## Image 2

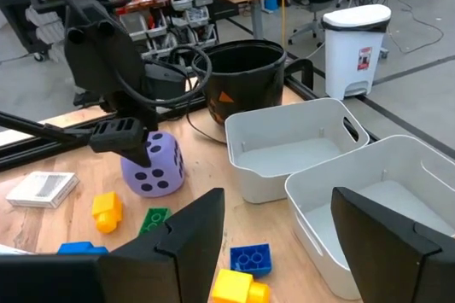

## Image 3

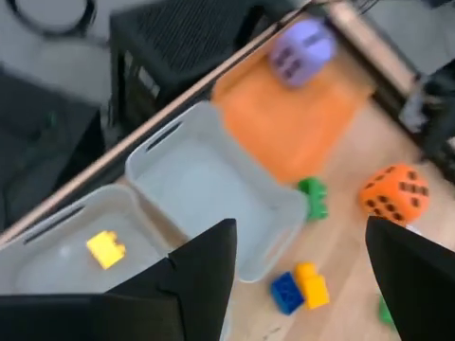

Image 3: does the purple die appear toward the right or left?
Right.
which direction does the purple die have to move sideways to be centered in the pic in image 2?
Right.
